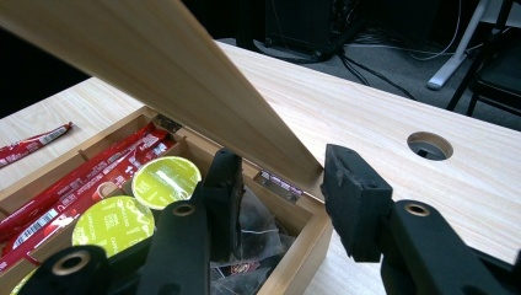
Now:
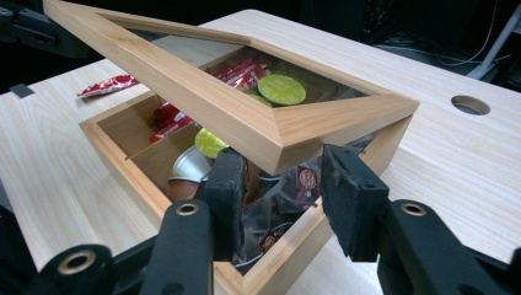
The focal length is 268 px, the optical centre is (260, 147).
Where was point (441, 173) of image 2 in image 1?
hidden
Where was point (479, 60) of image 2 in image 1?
[452, 52]
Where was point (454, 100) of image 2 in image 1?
[411, 138]
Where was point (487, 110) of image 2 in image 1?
[450, 149]
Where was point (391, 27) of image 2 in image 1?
[361, 25]
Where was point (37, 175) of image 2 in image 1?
out of view
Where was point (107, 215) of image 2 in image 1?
out of view
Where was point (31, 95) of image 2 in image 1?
out of view
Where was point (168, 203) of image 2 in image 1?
out of view
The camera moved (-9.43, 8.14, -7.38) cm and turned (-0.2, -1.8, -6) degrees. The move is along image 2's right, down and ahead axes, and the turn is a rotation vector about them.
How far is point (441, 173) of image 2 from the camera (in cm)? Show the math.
Match in image 1: hidden, so can't triangulate
Depth by eye ≈ 29.9 cm
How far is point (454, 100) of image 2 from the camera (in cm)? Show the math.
Match in image 1: (411, 138)
Lens distortion: small
Without the rotation = (411, 138) rotated by (0.2, 1.8, 6) degrees = (422, 153)
Shift in y = 153 - 100 = 53 px
Pixels from centre = 153 - 147 = 6 px
Depth = (focal length * move down - pixels from centre * move ahead) / shift = (268 * 8.14 - 6 * (-7.38)) / 53 = (2181.52 - (-44.28)) / 53 = 2225.8 / 53 = 42.0 cm
